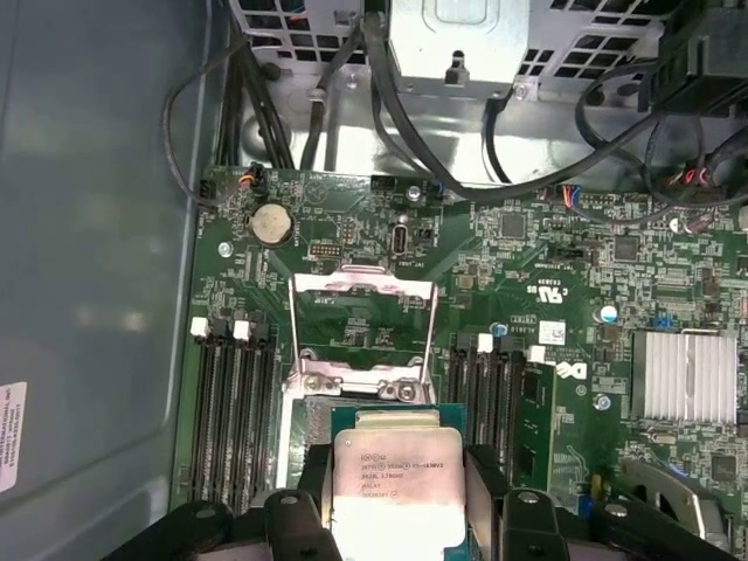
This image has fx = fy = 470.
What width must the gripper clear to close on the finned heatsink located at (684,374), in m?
Edge to edge, the finned heatsink located at (684,374) spans 0.048 m.

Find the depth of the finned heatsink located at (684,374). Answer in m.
The distance from the camera to the finned heatsink located at (684,374) is 0.220 m.

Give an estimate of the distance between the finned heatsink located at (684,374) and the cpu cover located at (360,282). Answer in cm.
The finned heatsink located at (684,374) and the cpu cover located at (360,282) sit about 16.2 cm from each other.

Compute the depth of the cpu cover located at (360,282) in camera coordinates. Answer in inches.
The depth of the cpu cover located at (360,282) is 9.2 in.

